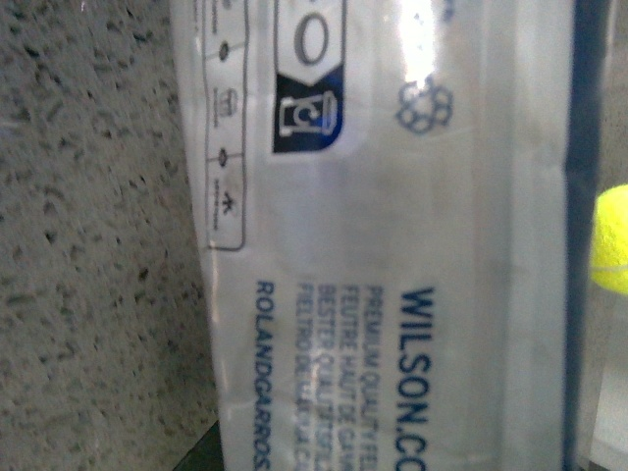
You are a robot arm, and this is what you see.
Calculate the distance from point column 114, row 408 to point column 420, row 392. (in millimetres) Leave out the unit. 83
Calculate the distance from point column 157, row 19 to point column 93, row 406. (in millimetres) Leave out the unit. 95
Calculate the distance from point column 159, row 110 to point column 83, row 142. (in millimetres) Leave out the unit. 19
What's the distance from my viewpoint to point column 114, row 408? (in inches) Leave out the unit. 3.8
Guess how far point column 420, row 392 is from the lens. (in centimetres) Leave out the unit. 5.1
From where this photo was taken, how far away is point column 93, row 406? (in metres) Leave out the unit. 0.095
